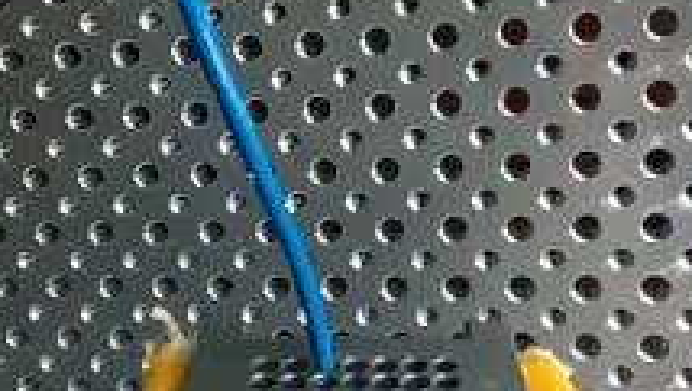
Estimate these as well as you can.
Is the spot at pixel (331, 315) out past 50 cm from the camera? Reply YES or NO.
NO
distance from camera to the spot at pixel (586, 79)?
About 28.3 cm
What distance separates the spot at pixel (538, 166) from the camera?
About 29.4 cm
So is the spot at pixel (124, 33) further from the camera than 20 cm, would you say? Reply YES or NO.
YES
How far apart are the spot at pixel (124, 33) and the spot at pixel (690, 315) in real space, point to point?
About 19.7 cm
